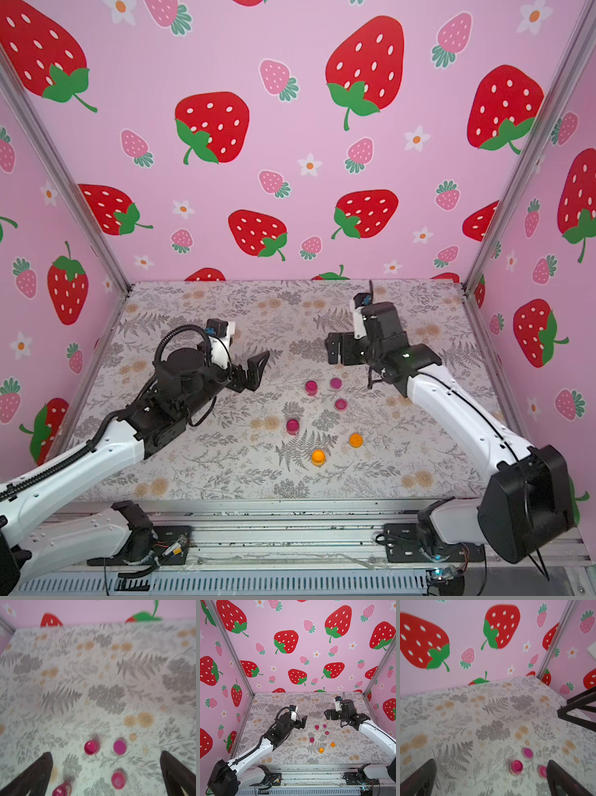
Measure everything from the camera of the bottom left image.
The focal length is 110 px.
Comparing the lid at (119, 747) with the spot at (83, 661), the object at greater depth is the spot at (83, 661).
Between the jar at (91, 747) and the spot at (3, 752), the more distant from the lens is the spot at (3, 752).
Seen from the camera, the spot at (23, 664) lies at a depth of forty-nine centimetres.
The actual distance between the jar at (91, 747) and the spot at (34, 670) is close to thirty-seven centimetres.
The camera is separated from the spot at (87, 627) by forty-seven centimetres.
